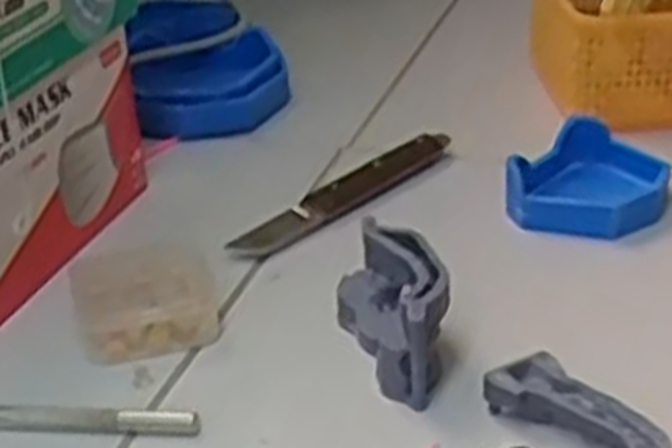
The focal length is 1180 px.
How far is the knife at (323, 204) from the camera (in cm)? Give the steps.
Edges: (231, 255), (448, 136)
True size across the line of sight ≈ 12.0 cm
Size in pixels = sqrt((448 - 231)^2 + (255 - 136)^2) = 247 px
Depth = focal length * true size / size in pixels = 1180 * 12.0 / 247 = 57.3 cm
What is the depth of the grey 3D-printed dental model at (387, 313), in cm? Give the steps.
Edges: (408, 229), (387, 399)
True size across the line of sight ≈ 6.6 cm
Size in pixels = sqrt((408 - 387)^2 + (399 - 229)^2) = 171 px
Depth = focal length * true size / size in pixels = 1180 * 6.6 / 171 = 45.5 cm
